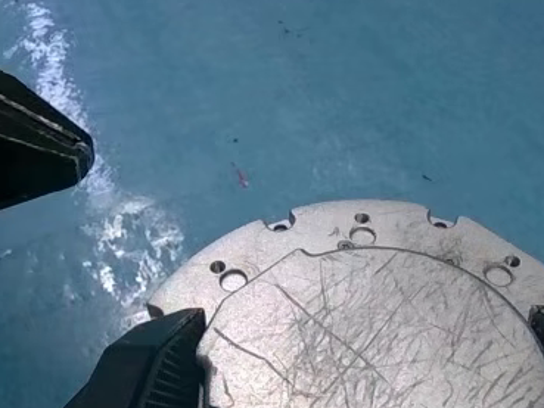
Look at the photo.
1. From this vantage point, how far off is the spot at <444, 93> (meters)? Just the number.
0.222
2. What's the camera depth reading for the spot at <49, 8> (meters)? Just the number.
0.250
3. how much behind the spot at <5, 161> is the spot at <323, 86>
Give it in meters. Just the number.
0.118
